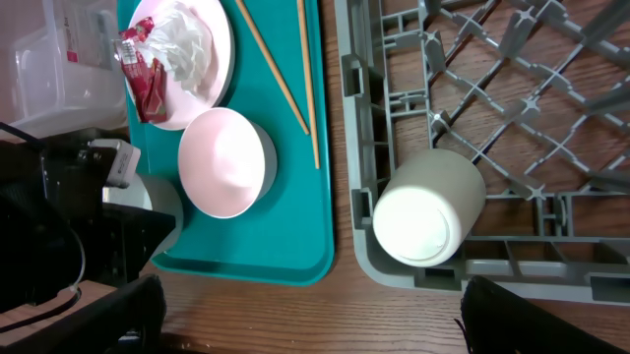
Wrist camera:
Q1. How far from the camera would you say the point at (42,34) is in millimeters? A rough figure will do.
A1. 537 mm

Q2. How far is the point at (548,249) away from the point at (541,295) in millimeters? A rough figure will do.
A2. 87 mm

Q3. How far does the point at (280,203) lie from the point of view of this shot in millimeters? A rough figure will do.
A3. 371 mm

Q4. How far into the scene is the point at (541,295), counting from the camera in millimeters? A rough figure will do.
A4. 183 mm

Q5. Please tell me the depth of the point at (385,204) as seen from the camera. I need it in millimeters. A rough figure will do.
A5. 207 mm

